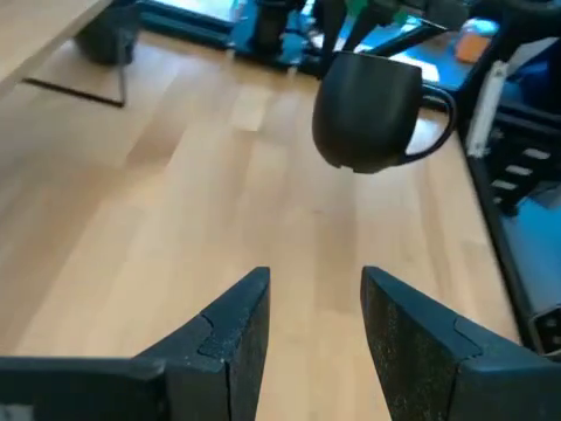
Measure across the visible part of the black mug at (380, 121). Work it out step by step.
Actual size ≈ 9.9 cm
Endpoints: (370, 172), (392, 61)
Size in the image = √((392 - 370)² + (172 - 61)²) = 113 px
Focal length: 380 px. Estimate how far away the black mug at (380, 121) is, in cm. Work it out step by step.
Distance = focal length · actual size / size in the image = 380 · 9.9 / 113 = 33.3 cm
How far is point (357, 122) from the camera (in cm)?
33.4
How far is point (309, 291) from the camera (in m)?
0.384
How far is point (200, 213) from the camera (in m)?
0.414
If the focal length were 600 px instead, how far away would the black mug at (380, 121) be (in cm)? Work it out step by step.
Distance = focal length · actual size / size in the image = 600 · 9.9 / 113 = 52.6 cm
